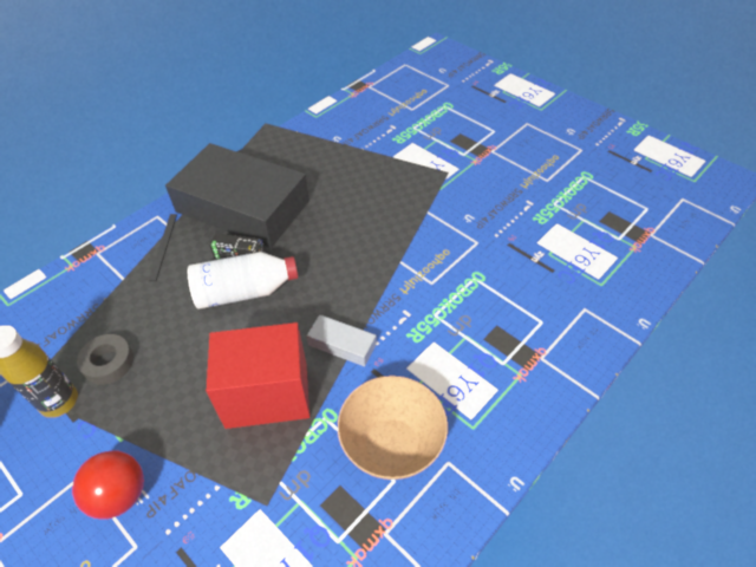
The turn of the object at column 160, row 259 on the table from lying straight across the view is 89°.
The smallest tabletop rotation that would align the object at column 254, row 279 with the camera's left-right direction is 14°.
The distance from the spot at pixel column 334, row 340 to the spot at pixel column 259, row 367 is 4.9 inches.
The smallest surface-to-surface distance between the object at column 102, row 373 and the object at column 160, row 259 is 4.0 inches.
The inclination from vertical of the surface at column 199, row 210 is 0°.
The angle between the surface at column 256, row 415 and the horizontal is 90°.
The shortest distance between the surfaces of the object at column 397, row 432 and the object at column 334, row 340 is 2.2 inches.
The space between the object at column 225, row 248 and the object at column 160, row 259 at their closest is 3.0 inches.
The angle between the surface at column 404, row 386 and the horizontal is 69°.
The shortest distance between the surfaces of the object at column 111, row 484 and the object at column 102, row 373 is 4.4 inches.
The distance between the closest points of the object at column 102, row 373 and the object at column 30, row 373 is 0.6 inches.
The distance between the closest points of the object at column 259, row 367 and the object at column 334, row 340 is 1.0 inches.
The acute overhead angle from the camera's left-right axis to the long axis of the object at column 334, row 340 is 24°.
